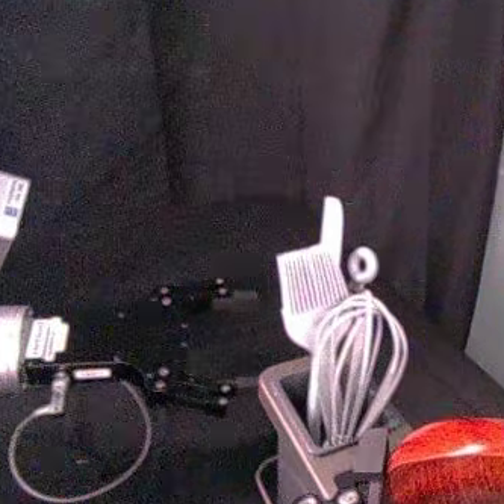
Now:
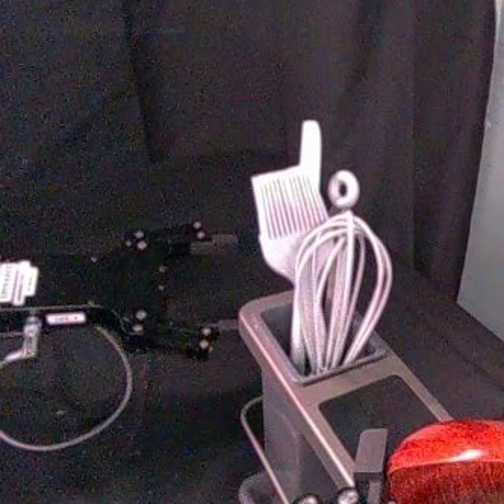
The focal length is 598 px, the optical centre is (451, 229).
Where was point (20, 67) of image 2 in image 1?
[56, 117]
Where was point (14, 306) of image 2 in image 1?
[45, 362]
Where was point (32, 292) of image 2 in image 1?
[62, 348]
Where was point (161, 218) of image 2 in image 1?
[184, 266]
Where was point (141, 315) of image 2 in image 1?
[164, 372]
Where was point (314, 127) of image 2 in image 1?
[336, 205]
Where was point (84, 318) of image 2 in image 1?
[109, 374]
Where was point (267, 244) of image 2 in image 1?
[289, 318]
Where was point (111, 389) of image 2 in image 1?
[131, 441]
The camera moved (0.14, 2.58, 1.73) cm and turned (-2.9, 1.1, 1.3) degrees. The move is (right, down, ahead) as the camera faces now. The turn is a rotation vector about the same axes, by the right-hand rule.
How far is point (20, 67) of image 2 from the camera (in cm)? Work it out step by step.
Match in image 1: (56, 117)
Lens distortion: too large to triangulate
Depth ≈ 67.0 cm
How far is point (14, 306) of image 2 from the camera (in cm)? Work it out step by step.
Match in image 1: (45, 362)
Lens distortion: too large to triangulate
Depth ≈ 36.7 cm
